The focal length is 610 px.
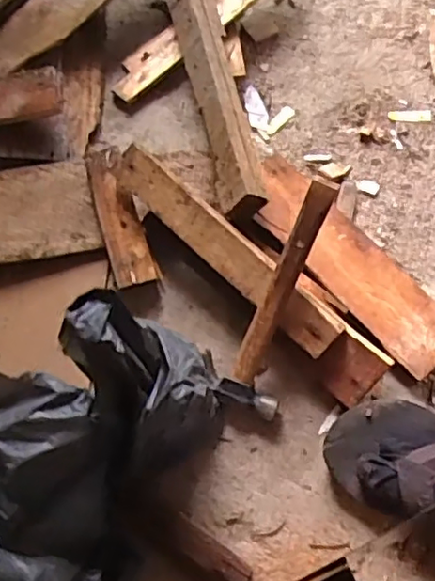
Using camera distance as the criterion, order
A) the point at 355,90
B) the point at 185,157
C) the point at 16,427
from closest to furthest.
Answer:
the point at 16,427 → the point at 185,157 → the point at 355,90

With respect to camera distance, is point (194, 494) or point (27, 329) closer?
point (194, 494)

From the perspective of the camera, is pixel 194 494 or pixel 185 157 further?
pixel 185 157

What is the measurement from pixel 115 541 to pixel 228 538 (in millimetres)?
114

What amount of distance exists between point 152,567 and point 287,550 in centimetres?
12.9

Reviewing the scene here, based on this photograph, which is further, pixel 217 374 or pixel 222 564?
pixel 217 374

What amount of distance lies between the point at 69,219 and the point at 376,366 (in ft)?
1.265

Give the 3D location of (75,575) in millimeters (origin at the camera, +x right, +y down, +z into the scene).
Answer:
(-119, 241, 564)

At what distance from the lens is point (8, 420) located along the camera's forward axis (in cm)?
54.0

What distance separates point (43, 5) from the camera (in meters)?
0.794

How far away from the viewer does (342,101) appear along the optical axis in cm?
82.7

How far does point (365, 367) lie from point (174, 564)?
0.262 meters

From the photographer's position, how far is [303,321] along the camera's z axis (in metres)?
0.624

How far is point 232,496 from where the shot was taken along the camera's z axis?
24.95 inches

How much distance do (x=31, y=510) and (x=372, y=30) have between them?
0.753 metres

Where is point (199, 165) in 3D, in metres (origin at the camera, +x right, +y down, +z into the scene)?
(-0.021, -0.154, 0.748)

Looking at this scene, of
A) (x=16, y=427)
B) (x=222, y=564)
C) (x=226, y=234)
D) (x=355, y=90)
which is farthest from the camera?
(x=355, y=90)

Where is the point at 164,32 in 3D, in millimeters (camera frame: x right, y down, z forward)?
(-73, -358, 832)

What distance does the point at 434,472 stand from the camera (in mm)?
559

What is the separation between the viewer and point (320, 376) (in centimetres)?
64.5

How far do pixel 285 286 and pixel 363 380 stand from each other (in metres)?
0.126

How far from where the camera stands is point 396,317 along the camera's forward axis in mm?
676

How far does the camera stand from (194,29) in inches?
29.40
